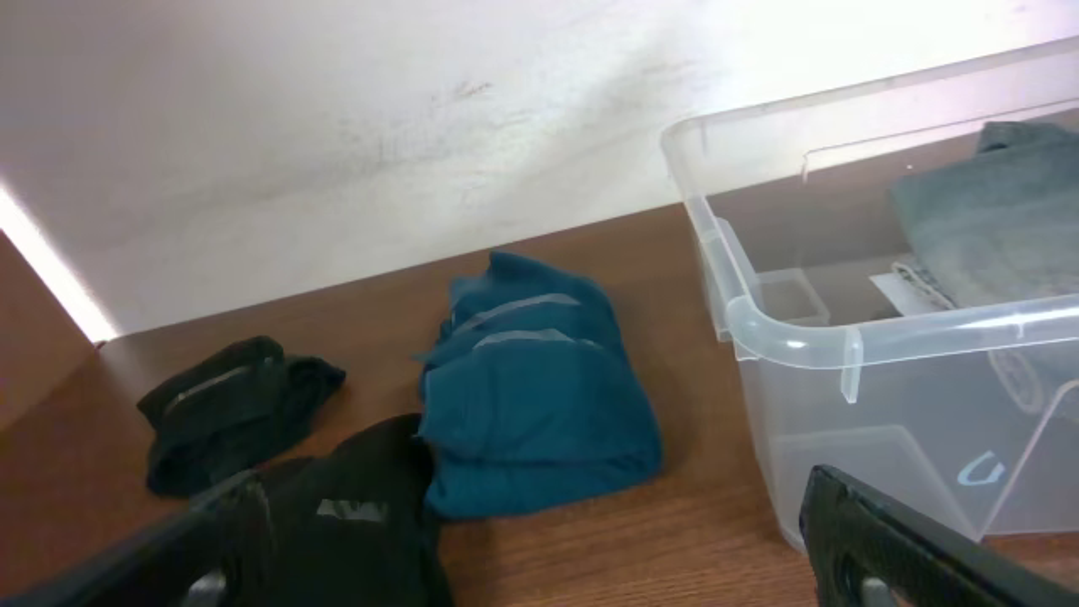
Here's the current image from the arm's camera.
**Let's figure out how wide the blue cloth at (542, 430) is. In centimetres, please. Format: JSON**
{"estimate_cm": 11.4}

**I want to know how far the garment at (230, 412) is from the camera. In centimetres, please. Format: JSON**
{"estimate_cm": 39.0}

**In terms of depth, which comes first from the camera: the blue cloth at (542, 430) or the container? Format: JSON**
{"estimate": "container"}

